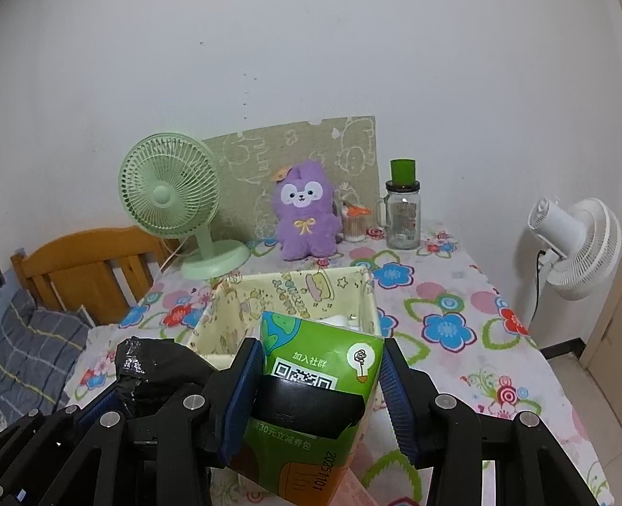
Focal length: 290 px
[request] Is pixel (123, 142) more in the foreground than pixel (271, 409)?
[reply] No.
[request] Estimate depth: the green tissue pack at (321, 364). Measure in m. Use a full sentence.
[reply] Along the camera's viewing axis, the green tissue pack at (321, 364) is 0.098 metres out.
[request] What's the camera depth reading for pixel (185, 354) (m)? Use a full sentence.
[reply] The range from the camera to pixel (185, 354) is 0.124 metres.
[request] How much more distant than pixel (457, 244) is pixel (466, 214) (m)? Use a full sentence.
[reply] Along the optical axis, pixel (466, 214) lies beyond pixel (457, 244) by 0.111 metres.
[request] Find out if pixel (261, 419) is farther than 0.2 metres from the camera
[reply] No.
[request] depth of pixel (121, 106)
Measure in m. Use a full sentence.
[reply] Pixel (121, 106) appears at a camera distance of 0.600 metres.
